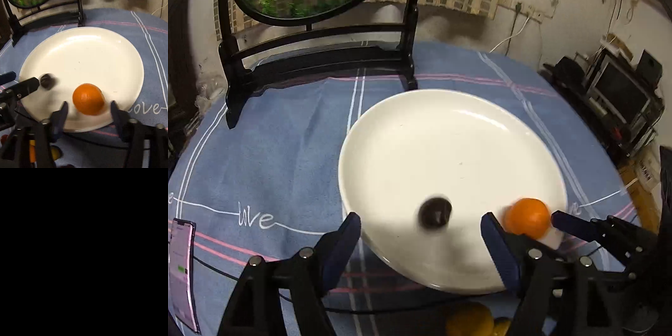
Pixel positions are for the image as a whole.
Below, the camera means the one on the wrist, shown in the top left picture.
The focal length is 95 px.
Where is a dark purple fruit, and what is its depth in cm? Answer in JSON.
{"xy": [47, 81], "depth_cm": 15.6}
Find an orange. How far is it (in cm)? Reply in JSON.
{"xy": [88, 99], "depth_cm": 12.3}
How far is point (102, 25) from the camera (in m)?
0.285
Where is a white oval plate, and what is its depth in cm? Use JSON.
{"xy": [85, 52], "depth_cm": 22.1}
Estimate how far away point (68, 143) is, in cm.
12.0
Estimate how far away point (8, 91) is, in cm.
6.5
